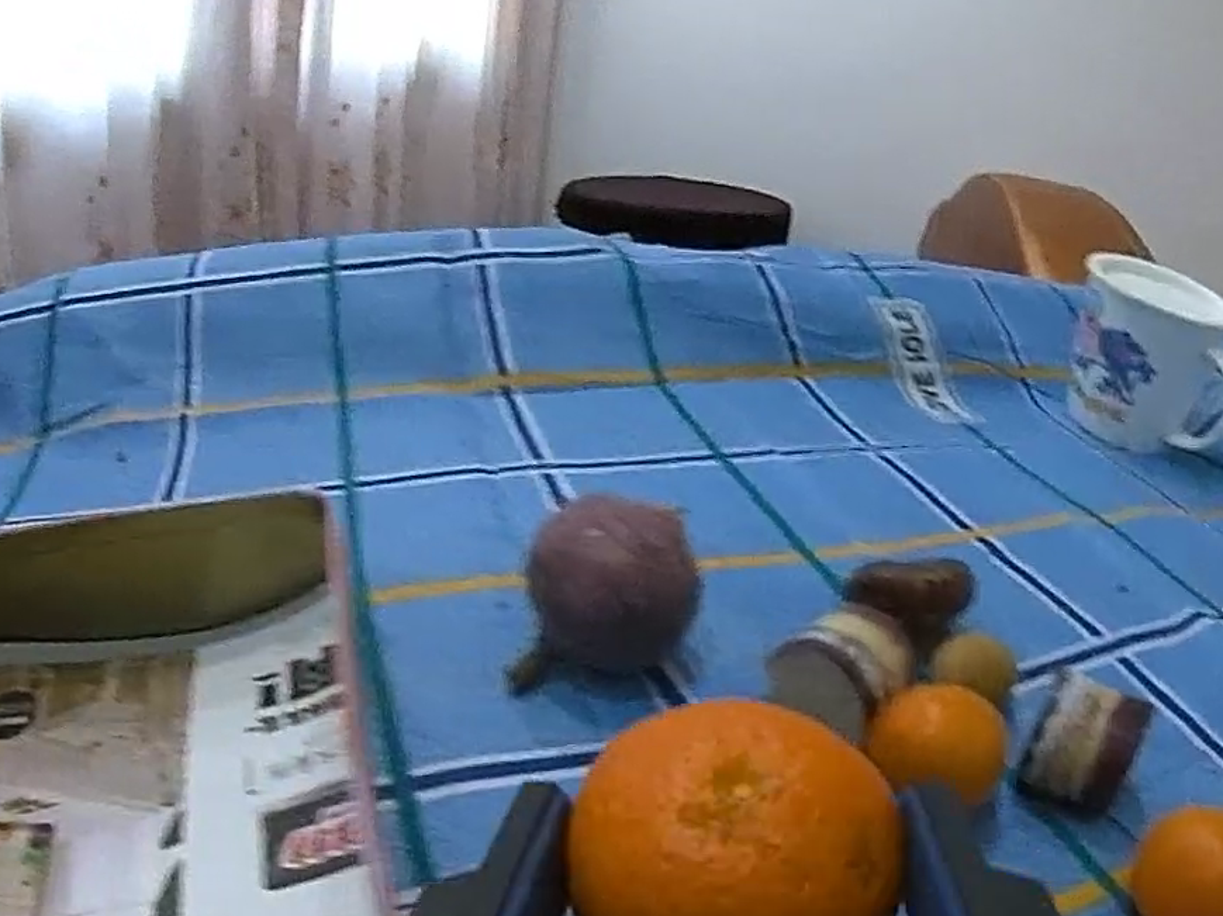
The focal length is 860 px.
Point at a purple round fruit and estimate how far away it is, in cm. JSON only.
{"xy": [612, 584], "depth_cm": 21.8}
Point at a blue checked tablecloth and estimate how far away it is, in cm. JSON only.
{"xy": [901, 412], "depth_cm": 44.6}
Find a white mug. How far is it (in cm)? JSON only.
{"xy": [1161, 356], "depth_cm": 42.6}
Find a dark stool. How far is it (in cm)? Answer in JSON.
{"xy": [673, 208], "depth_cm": 192.3}
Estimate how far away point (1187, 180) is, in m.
2.14
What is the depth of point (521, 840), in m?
0.10
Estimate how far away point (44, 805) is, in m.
0.16
